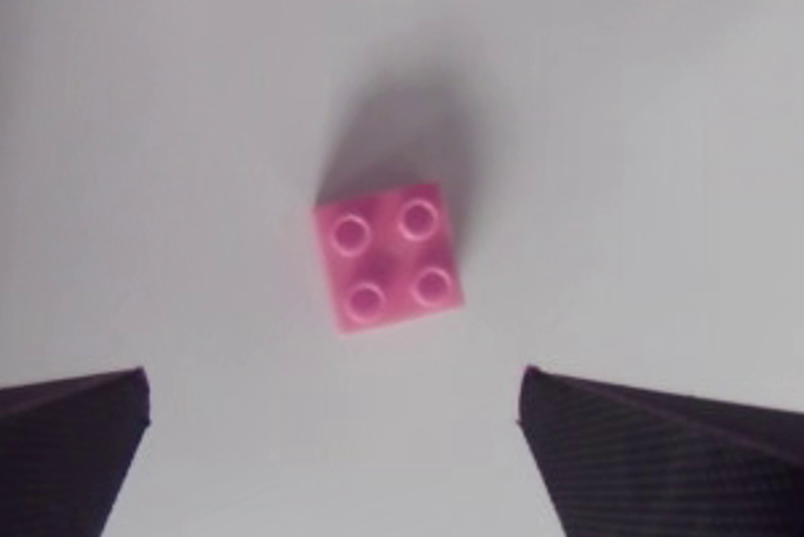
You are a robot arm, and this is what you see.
Operator: Width of the small red duplo brick at <385, 241> please. Round it. Answer in a sentence.
Robot: The physical width of the small red duplo brick at <385, 241> comes out to 3 centimeters.
